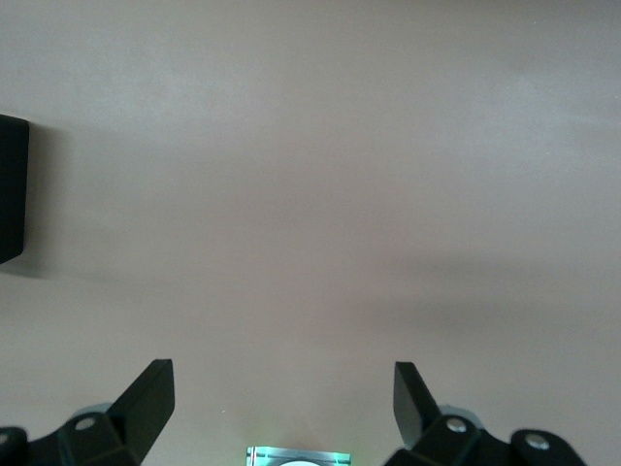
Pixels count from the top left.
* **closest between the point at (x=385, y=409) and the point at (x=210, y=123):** point at (x=210, y=123)
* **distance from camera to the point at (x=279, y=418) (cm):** 67.2
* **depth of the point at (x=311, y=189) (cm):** 59.6
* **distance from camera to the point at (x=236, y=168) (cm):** 59.0
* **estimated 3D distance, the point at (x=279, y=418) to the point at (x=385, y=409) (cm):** 19.0
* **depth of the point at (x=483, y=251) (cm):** 61.2
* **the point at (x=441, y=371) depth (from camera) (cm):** 65.2
